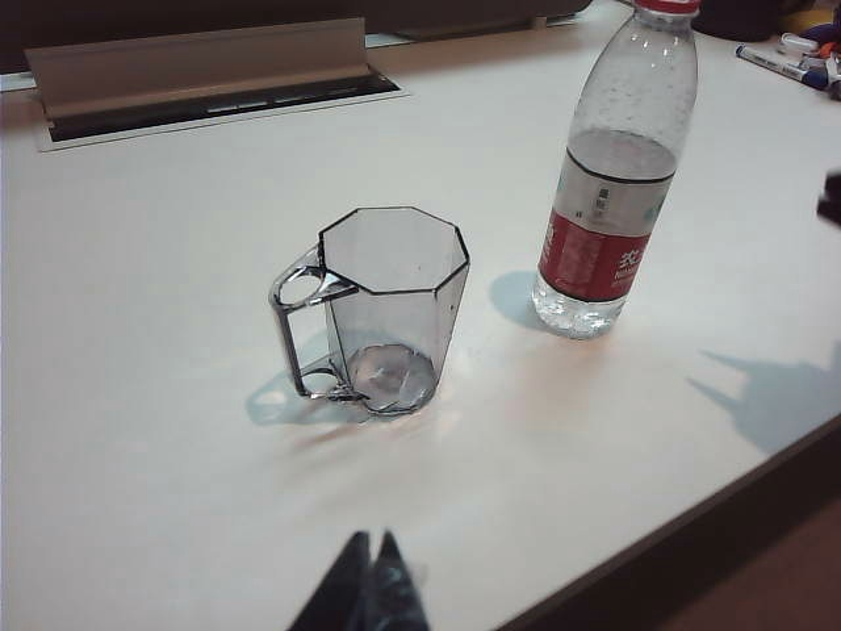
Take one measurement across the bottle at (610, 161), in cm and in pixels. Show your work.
True size ≈ 6.1 cm
Endpoints: (566, 149), (670, 179)
Size in the image = √((670 - 566)² + (179 - 149)²) = 108 px
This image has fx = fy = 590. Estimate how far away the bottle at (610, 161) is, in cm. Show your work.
Depth = focal length × true size / size in the image = 590 × 6.1 / 108 = 33.3 cm
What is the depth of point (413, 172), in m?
0.577
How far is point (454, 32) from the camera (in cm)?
87.3
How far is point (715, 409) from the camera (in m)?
0.381
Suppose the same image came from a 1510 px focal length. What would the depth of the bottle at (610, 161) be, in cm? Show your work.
Depth = focal length × true size / size in the image = 1510 × 6.1 / 108 = 85.3 cm
